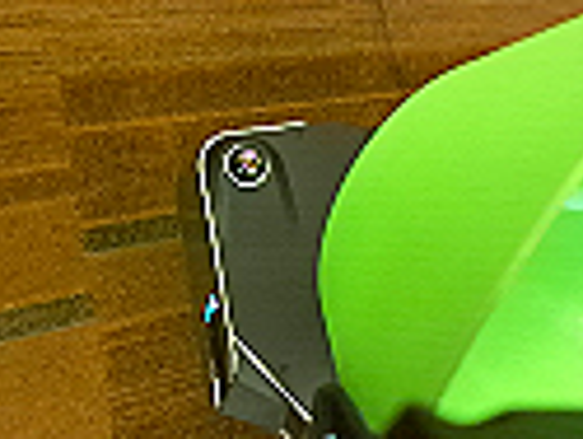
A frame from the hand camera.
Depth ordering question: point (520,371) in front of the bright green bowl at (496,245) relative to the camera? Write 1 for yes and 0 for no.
0
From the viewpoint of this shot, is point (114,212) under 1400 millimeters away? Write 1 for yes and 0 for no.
1
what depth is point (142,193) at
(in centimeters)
77.0 centimeters
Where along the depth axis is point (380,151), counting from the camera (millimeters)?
139 millimeters
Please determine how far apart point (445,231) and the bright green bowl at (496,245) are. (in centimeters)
1.4 centimeters
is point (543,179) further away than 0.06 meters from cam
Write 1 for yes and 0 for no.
1
